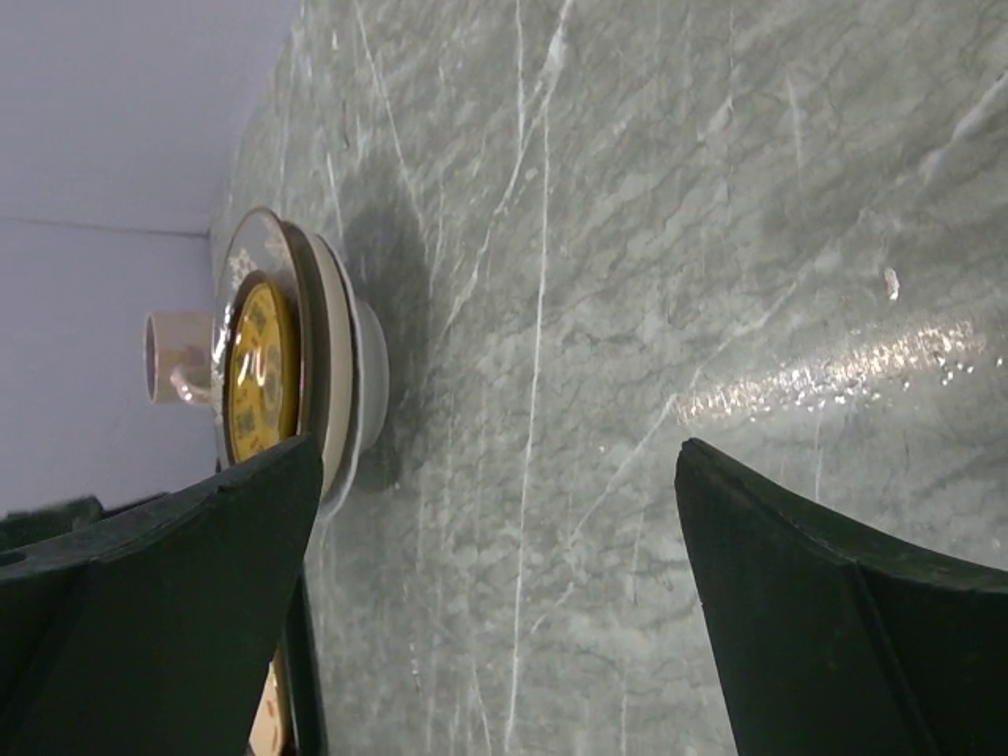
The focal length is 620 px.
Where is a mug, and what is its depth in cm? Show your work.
Location: (177, 337)
Edge pixels: (178, 312), (178, 400)
Size in the image = 400 - 312 = 88 px
Actual size ~ 8.2 cm
Depth = focal length * actual size / size in the image = 620 * 8.2 / 88 = 57.8 cm
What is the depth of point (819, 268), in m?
0.19
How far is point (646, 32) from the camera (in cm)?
23.9
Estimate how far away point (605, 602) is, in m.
0.27
